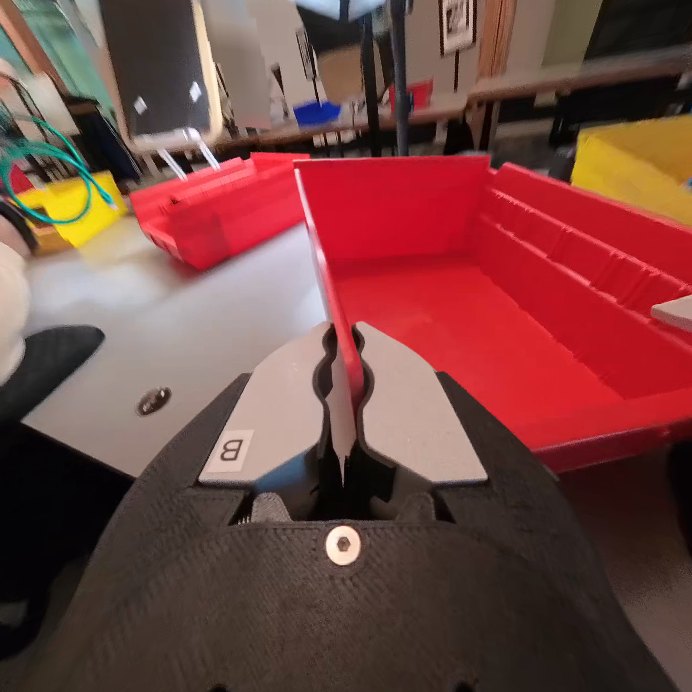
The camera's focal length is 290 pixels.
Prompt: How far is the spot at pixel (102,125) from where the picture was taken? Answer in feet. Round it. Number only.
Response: 10

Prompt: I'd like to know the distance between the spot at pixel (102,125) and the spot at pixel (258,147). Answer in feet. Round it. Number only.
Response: 8

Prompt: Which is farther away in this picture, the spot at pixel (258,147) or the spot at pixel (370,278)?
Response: spot at pixel (258,147)

